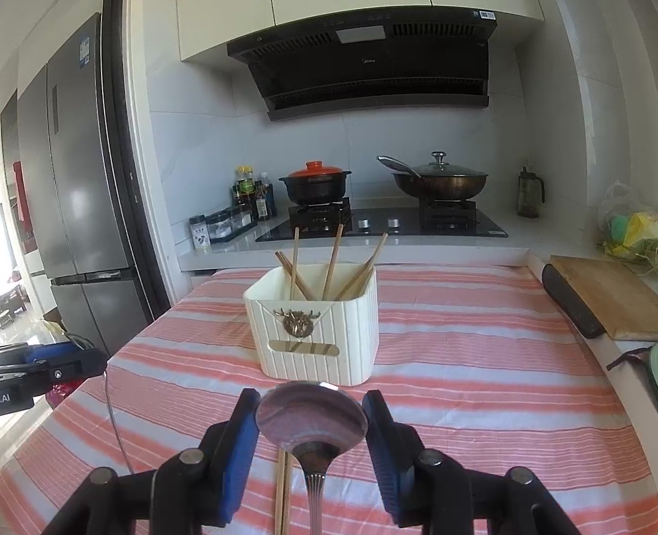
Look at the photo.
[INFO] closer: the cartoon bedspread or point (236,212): not in frame
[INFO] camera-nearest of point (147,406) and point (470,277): point (147,406)
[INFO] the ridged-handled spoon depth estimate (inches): 4.0
